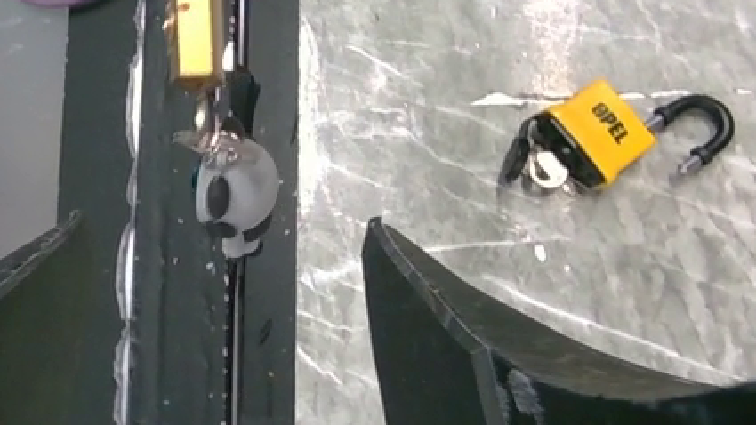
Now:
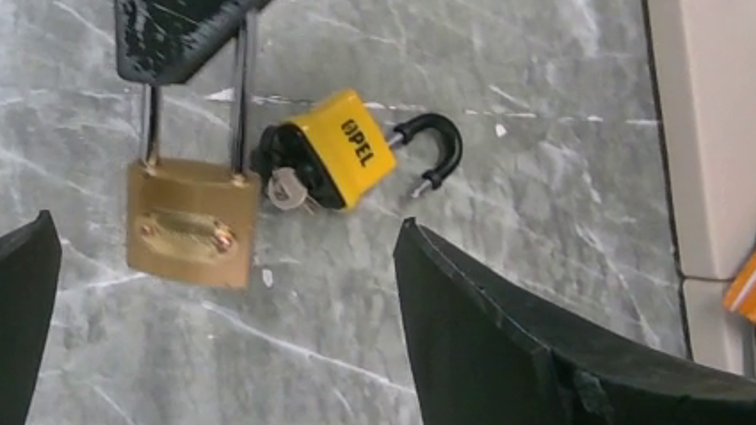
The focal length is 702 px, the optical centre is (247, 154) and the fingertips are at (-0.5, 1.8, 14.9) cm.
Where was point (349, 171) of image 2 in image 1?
[605, 149]
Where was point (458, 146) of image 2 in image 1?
[727, 123]
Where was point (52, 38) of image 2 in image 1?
[347, 72]
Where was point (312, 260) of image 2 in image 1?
[582, 237]
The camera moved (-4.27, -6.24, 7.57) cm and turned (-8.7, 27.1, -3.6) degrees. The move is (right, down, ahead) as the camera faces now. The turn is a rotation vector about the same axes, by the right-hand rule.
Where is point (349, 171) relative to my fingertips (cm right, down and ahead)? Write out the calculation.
In image 1: (605, 149)
Lens distortion: small
With the camera's turn undone = (605, 149) rotated by (8.7, -27.1, 3.6) degrees = (250, 57)
Disparity in y = 57 - 171 = -114 px
Pixels from centre = 57 - 154 = -97 px
Depth = (focal length · move down - pixels from centre · move ahead) / disparity = (702 · (-6.24) - (-97) · 7.57) / (-114) = (-4380.48 - (-734.29)) / (-114) = -3646.19 / (-114) = 32.0 cm
Right of the camera = (x - centre x) · depth / focal length = (349 - 247) · 32.0 / 702 = 4.6 cm
Down from the camera = (y - centre y) · depth / focal length = (171 - 154) · 32.0 / 702 = 0.8 cm
Offset = (right, down, depth) - fingertips = (4.6, 0.8, 32.0) - (-0.5, 1.8, 14.9) = (5.1, -1.0, 17.1) cm
Between the fingers? no
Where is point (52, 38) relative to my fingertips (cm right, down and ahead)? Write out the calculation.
In image 1: (347, 72)
Lens distortion: small
With the camera's turn undone = (347, 72) rotated by (8.7, -27.1, 3.6) degrees = (12, -51)
Disparity in y = -51 - 38 = -89 px
Pixels from centre = -51 - 154 = -205 px
Depth = (focal length · move down - pixels from centre · move ahead) / disparity = (702 · (-6.24) - (-205) · 7.57) / (-89) = (-4380.48 - (-1551.85)) / (-89) = -2828.63 / (-89) = 31.8 cm
Right of the camera = (x - centre x) · depth / focal length = (52 - 247) · 31.8 / 702 = -8.8 cm
Down from the camera = (y - centre y) · depth / focal length = (38 - 154) · 31.8 / 702 = -5.3 cm
Offset = (right, down, depth) - fingertips = (-8.8, -5.3, 31.8) - (-0.5, 1.8, 14.9) = (-8.3, -7.1, 16.9) cm
Between the fingers? no
